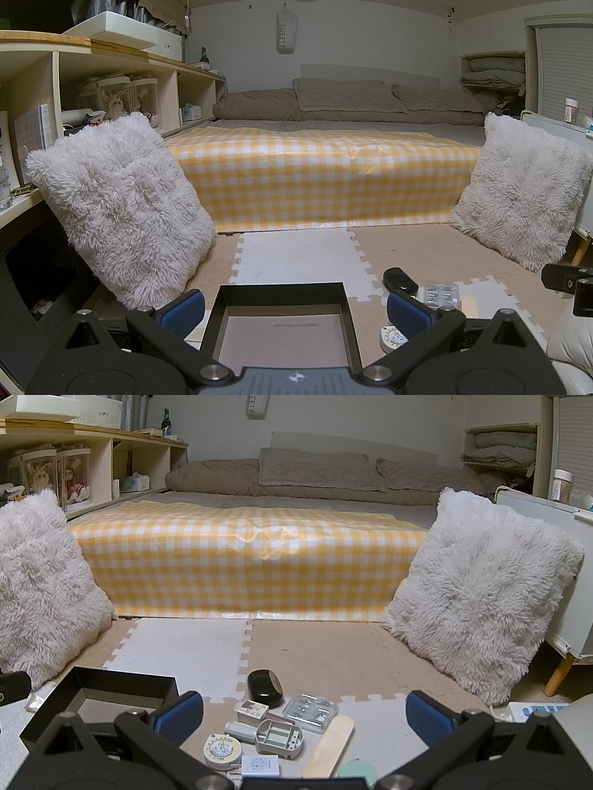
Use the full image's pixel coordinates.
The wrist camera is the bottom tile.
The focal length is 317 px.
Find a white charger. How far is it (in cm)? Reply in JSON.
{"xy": [259, 765], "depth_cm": 36.5}
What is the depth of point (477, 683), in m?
0.515
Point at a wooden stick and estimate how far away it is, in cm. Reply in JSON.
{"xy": [329, 745], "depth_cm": 40.9}
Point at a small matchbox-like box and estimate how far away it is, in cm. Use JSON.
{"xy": [251, 708], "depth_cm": 45.3}
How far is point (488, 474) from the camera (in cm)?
181.7
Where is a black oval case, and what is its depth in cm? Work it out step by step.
Location: (264, 687)
Edge pixels: (247, 690), (281, 688)
Apparent size = √((281 - 247)² + (690 - 688)²) = 34 px
Physical size ≈ 5.4 cm
Distance = focal length × physical size / apparent size = 317 × 5.4 / 34 = 50.3 cm
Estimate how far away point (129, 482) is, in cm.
132.0
